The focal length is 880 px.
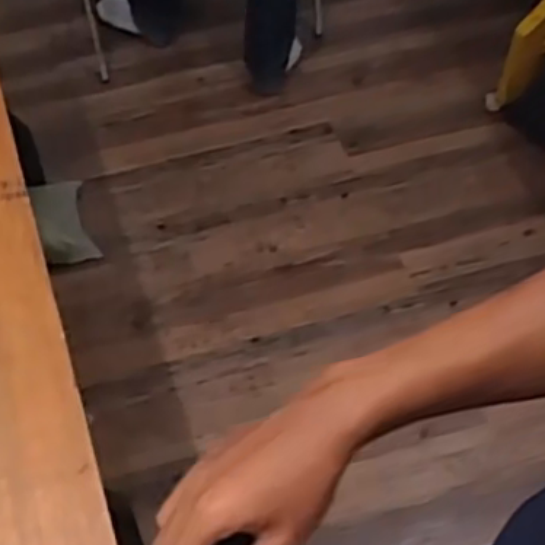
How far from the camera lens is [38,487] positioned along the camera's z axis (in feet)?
2.719

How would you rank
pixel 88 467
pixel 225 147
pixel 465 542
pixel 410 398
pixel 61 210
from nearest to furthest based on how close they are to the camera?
pixel 410 398 < pixel 88 467 < pixel 465 542 < pixel 61 210 < pixel 225 147

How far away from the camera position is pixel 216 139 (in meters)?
2.247

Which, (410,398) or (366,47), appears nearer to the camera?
(410,398)

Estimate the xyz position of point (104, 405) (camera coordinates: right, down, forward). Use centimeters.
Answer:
(-33.5, 26.6, 171.6)

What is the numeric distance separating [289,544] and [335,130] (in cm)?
183.8

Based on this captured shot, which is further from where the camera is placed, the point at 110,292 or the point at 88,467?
the point at 110,292

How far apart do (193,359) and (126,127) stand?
735 millimetres

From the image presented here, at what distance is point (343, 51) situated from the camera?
248.2 centimetres

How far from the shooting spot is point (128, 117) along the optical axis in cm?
227.3

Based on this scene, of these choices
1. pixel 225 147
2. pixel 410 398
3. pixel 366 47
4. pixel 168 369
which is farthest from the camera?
pixel 366 47

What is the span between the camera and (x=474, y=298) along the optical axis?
196.1cm

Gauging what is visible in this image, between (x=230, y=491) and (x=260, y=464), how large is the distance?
23mm

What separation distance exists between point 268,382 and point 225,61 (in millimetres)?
1033

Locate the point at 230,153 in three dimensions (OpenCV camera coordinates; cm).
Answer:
(-10.5, -29.2, 221.1)

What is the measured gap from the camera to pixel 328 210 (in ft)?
6.873

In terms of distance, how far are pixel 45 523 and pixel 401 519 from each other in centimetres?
94.8

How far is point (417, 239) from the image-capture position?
2.071 meters

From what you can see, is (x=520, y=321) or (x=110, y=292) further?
(x=110, y=292)

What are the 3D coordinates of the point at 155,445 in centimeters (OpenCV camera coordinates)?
(-23.9, 35.3, 175.6)

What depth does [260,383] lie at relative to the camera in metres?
1.784

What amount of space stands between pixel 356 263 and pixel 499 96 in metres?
0.687

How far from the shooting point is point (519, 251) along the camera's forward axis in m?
2.058
